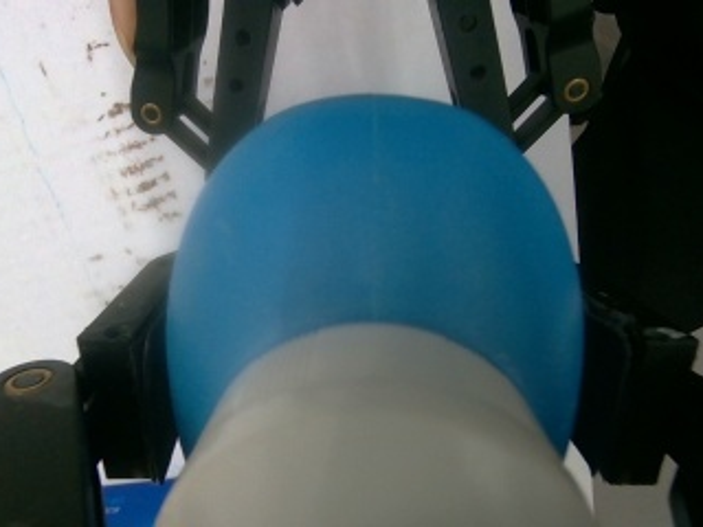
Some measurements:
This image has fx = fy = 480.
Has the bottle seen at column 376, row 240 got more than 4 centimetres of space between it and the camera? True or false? true
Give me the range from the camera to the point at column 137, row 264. 29.2 centimetres
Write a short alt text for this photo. Robot gripper holding a blue and grey object
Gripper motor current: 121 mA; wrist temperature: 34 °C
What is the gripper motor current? The gripper motor current is 121 mA.
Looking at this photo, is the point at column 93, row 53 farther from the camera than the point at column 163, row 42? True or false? true
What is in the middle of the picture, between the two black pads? It is a rounded, smooth plastic object that looks like a bottle.
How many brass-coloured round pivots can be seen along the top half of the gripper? There are two.
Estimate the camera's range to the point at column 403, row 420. 4.8 centimetres
